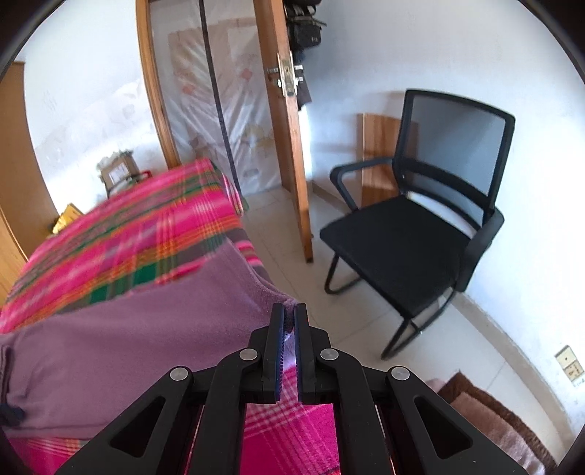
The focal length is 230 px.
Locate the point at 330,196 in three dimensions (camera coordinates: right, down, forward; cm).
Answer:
(28.6, -40.8, 162.7)

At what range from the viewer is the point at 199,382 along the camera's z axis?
6.6 centimetres

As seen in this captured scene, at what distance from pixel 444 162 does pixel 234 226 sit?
0.748 m

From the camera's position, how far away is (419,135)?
654mm

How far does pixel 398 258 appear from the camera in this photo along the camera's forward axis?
614 millimetres

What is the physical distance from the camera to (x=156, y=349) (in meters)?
0.132

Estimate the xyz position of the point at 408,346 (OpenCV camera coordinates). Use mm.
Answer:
(476, 392, 771)

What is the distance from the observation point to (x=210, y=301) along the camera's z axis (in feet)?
0.525

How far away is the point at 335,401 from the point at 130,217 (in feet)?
1.504

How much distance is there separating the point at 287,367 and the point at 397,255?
59.0 cm

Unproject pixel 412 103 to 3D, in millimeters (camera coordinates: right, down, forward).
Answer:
(444, -540, 606)

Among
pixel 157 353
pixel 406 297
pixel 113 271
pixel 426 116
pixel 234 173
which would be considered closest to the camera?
pixel 157 353

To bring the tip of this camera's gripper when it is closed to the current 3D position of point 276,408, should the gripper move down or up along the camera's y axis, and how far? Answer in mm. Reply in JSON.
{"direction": "down", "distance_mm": 57}

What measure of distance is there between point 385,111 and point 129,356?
115.3 cm

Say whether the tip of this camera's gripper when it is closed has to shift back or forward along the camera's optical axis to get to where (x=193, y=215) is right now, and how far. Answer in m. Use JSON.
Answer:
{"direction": "forward", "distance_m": 0.172}

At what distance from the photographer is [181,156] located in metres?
1.463

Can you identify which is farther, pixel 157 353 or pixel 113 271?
pixel 113 271

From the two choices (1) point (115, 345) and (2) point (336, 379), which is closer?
(2) point (336, 379)

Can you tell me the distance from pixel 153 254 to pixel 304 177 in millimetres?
760

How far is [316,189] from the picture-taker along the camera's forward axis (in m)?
1.771

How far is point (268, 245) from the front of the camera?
1389 millimetres

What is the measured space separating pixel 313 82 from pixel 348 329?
1.471m

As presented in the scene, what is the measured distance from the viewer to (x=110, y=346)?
0.436 feet

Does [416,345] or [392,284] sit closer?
[392,284]

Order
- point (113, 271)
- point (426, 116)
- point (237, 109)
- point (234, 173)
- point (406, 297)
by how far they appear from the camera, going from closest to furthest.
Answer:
1. point (113, 271)
2. point (406, 297)
3. point (426, 116)
4. point (237, 109)
5. point (234, 173)

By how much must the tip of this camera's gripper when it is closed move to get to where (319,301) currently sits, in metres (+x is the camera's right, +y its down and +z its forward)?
(0.125, 0.199, 0.896)

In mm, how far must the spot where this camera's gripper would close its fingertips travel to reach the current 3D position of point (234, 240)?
142
